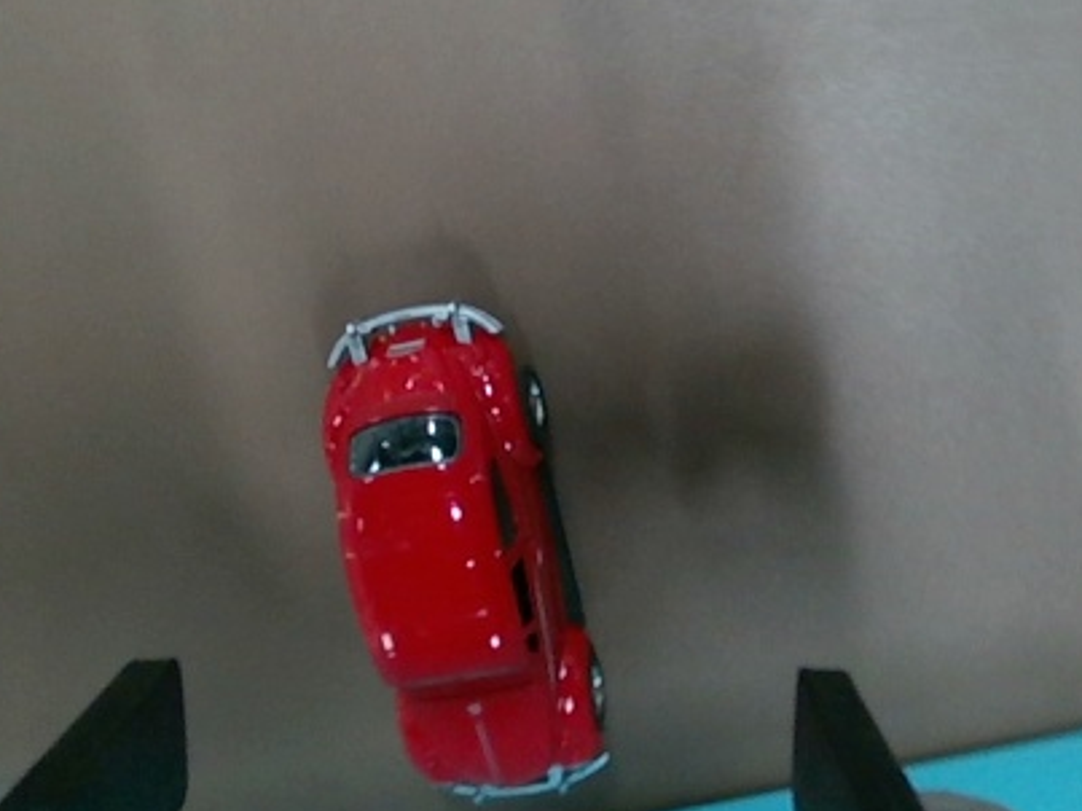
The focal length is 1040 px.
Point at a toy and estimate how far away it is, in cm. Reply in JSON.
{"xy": [463, 581], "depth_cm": 19.9}
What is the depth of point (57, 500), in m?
0.26
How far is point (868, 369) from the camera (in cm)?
22.9
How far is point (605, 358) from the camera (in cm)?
23.5
